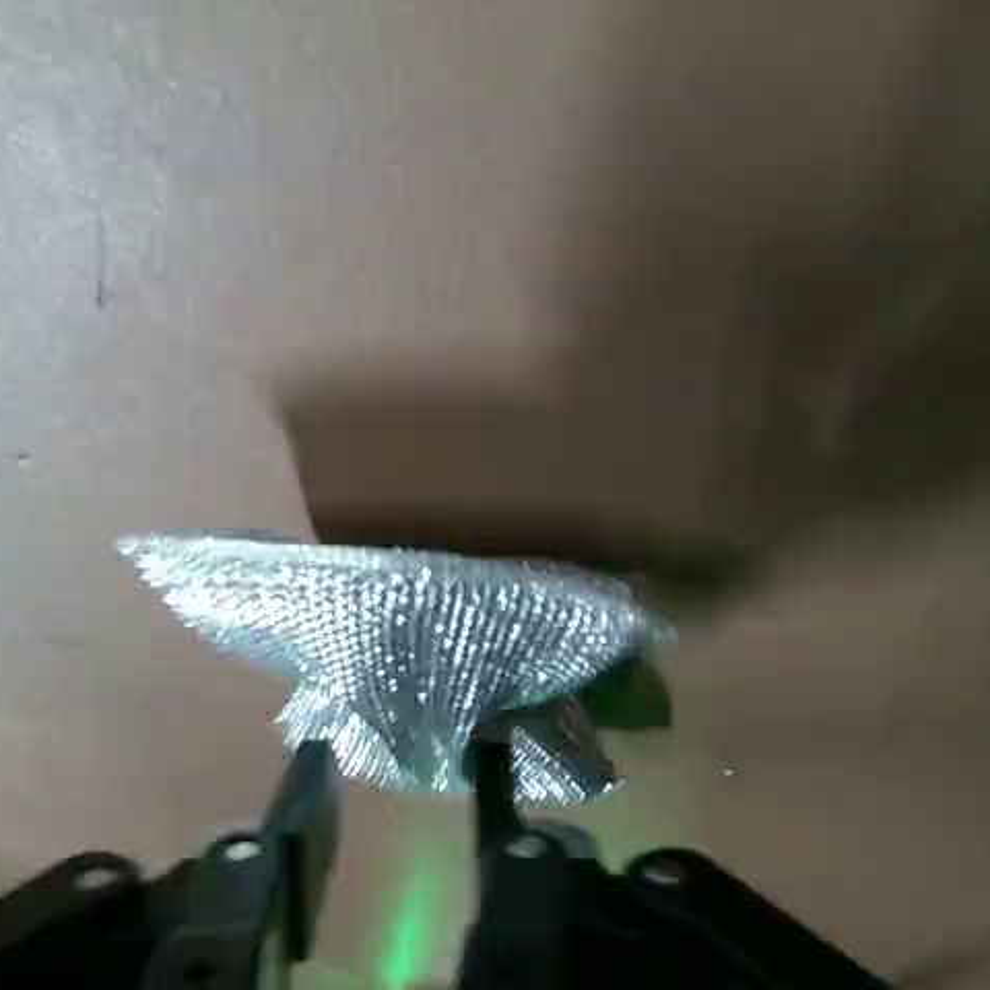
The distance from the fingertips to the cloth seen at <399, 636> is 44 millimetres.
